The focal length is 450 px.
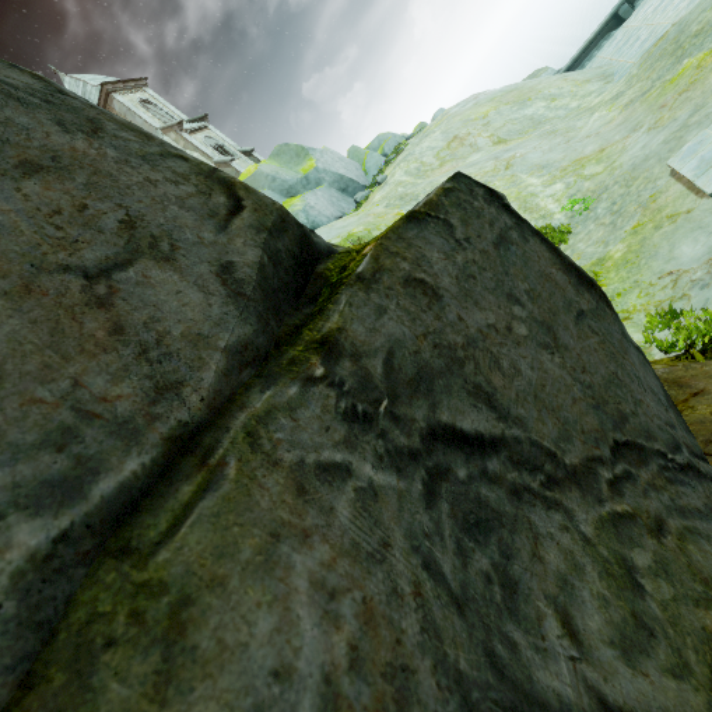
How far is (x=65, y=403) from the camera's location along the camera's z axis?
30.2 inches

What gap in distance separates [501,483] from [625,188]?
12.1 meters

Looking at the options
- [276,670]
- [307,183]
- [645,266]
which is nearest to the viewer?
[276,670]

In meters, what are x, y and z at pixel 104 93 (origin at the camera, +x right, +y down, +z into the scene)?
(-19.68, -20.50, 33.75)

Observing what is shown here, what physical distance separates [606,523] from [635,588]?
186 mm

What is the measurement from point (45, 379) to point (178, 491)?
32 cm

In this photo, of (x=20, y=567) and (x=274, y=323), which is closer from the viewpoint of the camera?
(x=20, y=567)

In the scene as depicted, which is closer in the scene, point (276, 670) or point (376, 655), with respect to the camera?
point (276, 670)

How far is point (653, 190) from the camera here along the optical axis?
32.3 ft

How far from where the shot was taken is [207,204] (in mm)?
1295

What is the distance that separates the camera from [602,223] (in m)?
10.8

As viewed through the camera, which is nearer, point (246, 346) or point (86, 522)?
point (86, 522)

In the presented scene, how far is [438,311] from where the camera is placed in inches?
58.7

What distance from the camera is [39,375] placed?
2.54ft

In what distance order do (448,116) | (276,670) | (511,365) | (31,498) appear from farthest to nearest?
(448,116), (511,365), (31,498), (276,670)

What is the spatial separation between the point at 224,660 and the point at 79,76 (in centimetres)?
4768

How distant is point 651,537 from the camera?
4.49ft

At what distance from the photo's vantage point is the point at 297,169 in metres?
29.1

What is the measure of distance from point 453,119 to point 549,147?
33.2 ft

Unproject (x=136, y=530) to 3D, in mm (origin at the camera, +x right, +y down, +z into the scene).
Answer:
(-357, 283, 698)

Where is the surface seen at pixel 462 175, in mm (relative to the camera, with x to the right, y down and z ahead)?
(472, -815, 2071)

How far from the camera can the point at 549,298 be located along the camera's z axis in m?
1.90

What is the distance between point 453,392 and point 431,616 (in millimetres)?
653
